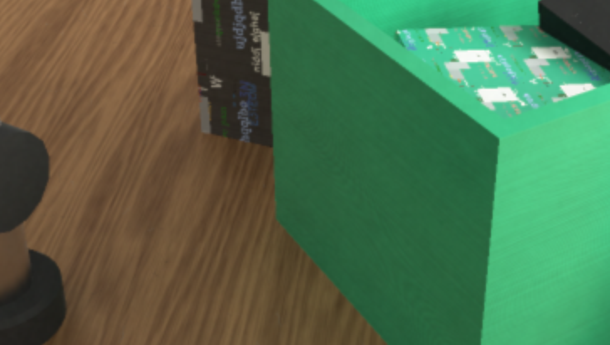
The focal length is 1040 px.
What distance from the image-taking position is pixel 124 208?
85.8 centimetres

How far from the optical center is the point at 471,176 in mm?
563

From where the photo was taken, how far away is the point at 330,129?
2.305 ft

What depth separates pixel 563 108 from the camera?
1.811 ft

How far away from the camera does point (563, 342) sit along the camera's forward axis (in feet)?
2.141

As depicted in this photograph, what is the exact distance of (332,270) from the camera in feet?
2.526

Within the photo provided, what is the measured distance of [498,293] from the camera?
593 millimetres

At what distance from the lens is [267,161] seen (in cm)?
91.0
